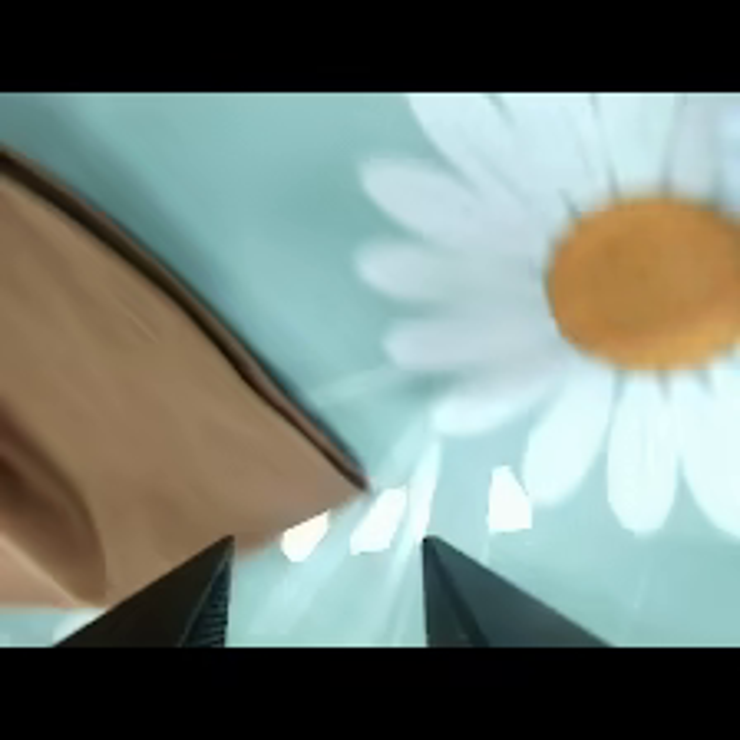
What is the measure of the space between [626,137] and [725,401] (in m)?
0.060

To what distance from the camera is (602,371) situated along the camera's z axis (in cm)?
17.0

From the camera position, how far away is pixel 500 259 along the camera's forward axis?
0.543ft

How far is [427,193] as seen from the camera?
16.4cm

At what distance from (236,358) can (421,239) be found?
7.4 cm

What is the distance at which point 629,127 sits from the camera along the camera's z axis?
0.454ft

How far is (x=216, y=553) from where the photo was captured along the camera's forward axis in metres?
0.179

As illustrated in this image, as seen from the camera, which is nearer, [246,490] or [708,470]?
[708,470]

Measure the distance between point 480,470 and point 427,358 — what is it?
36mm

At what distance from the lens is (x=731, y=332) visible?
151 mm

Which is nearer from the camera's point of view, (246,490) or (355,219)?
(355,219)

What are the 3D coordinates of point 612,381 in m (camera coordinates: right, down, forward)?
(0.065, -0.007, 0.170)

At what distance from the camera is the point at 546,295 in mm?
165

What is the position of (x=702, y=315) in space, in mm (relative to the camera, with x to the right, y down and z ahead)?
(76, -19, 152)

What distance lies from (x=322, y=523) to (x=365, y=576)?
0.080ft

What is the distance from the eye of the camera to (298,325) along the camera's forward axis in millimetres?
205

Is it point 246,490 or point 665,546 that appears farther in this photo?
point 246,490

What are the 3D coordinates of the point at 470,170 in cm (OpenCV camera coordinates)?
(3.1, -5.0, 15.7)

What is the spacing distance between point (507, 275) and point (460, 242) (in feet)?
0.041

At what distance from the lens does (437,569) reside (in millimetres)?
177

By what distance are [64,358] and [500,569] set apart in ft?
0.532
